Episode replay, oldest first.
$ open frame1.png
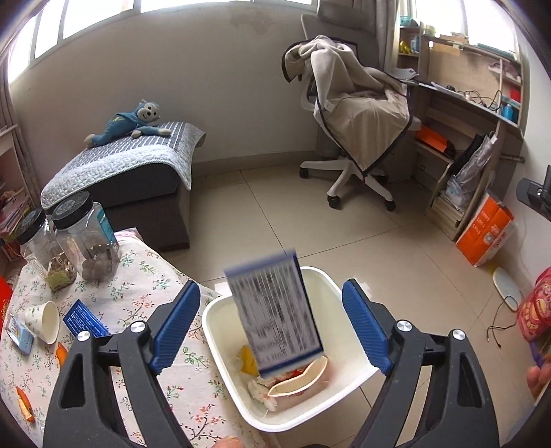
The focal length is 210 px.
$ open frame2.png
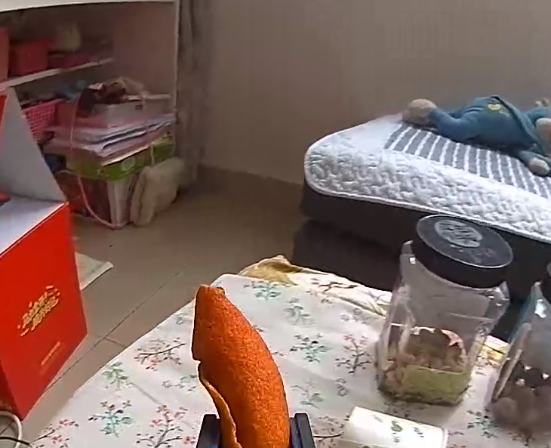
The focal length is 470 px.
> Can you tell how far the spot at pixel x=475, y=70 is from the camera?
43 inches.
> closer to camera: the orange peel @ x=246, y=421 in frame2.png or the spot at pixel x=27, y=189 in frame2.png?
The orange peel @ x=246, y=421 in frame2.png.
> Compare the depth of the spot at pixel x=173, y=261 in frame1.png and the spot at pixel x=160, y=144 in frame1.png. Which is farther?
The spot at pixel x=173, y=261 in frame1.png.
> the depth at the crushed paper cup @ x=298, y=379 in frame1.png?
14 inches.
